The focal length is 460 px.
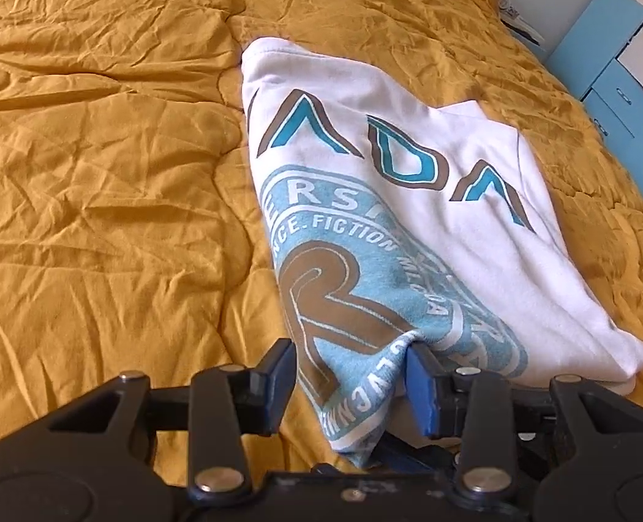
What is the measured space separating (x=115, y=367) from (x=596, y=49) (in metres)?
2.20

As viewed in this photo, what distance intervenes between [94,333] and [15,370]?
0.04m

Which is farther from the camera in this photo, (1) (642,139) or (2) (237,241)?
(1) (642,139)

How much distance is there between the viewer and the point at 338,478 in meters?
0.06

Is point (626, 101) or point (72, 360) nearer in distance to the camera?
point (72, 360)

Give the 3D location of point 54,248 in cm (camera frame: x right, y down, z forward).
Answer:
(-12.8, -0.4, 19.2)

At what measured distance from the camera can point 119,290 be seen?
195 millimetres

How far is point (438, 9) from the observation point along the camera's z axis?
77.8 cm

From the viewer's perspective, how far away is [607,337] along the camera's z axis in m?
0.24

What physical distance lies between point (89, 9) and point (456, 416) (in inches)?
16.86

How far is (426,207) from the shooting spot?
10.95 inches

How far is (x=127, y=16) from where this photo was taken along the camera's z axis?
1.132 feet

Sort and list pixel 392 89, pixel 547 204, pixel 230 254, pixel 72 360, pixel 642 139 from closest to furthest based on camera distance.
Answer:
pixel 72 360 → pixel 230 254 → pixel 547 204 → pixel 392 89 → pixel 642 139

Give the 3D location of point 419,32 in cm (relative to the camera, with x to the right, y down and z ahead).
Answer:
(14.5, -35.0, 62.6)

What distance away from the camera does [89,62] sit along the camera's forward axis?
0.29m

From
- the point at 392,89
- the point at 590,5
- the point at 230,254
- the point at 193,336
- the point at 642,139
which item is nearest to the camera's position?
the point at 193,336

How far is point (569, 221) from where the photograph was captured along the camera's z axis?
41.4cm

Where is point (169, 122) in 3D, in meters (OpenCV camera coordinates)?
(-0.103, -0.091, 0.284)

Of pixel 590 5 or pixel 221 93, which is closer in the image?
pixel 221 93

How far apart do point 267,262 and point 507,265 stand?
0.14m

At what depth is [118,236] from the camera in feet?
0.71

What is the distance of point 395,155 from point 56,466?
0.29 metres

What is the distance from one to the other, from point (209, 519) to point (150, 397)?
0.143ft
